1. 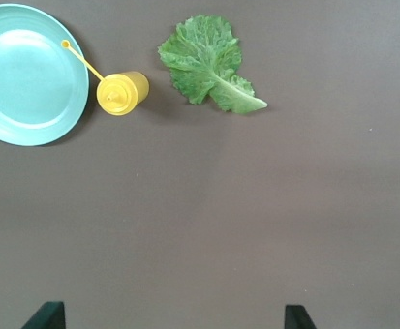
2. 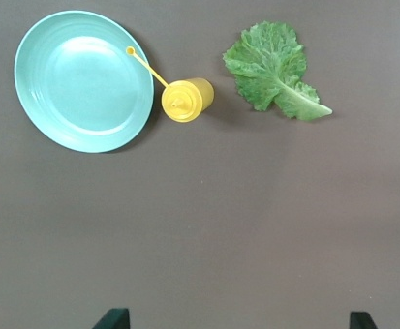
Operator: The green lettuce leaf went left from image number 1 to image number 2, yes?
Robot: no
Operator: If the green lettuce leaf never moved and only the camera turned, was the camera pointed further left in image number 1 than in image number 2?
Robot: no
